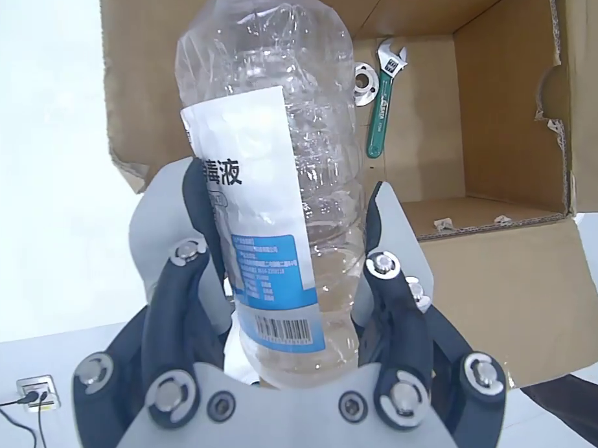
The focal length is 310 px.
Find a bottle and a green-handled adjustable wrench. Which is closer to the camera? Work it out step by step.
Bottle: pixel (265, 58), depth: about 9.0 cm
Green-handled adjustable wrench: pixel (392, 63), depth: about 37.5 cm
Compare the depths: 9.0 < 37.5
Answer: bottle
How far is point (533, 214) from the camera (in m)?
0.281
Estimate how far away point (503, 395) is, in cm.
6.6
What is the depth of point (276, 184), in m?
0.096
